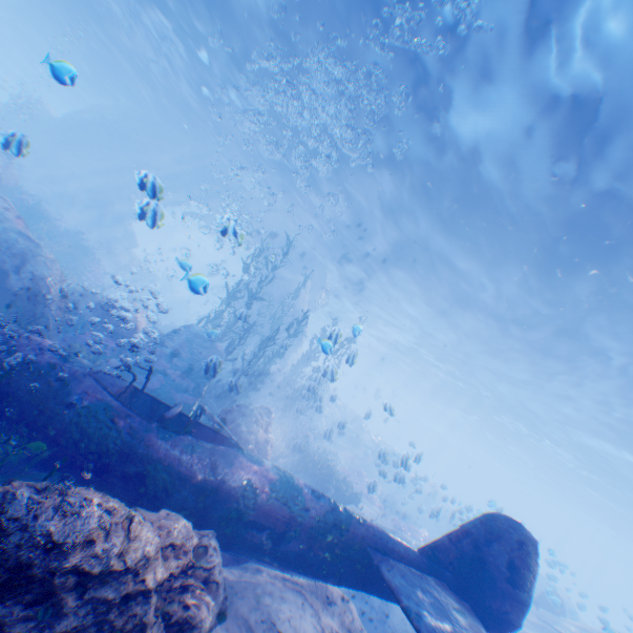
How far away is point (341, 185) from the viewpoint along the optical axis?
1792 cm

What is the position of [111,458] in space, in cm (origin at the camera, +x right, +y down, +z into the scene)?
(-283, 196, 458)

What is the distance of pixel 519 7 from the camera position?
7.67 m

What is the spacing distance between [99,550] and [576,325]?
60.5ft

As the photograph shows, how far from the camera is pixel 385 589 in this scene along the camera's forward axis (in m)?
5.08

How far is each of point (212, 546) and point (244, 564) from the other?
95.9 inches

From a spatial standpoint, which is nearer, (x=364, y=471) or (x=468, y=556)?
(x=468, y=556)

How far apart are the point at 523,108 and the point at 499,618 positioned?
11.5 meters

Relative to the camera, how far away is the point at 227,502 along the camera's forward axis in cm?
473

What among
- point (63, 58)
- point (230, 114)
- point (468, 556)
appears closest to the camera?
point (468, 556)

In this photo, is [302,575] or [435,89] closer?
[302,575]

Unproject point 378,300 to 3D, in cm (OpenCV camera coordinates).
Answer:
(524, -132, 2871)

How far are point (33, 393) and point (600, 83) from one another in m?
12.7

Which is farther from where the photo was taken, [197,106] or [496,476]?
[496,476]

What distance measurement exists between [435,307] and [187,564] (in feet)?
71.2

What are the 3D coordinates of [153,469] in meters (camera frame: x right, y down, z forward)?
(-2.28, 2.14, 4.63)

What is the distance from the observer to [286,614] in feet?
14.4

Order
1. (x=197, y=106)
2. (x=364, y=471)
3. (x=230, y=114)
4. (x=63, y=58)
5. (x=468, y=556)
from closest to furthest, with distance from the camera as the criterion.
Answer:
(x=468, y=556) → (x=230, y=114) → (x=197, y=106) → (x=364, y=471) → (x=63, y=58)

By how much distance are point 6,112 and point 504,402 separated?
4697 cm

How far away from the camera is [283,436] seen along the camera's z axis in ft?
44.6

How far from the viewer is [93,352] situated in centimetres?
916

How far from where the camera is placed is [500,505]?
44.0 feet

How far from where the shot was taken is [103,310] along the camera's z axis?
1051 centimetres
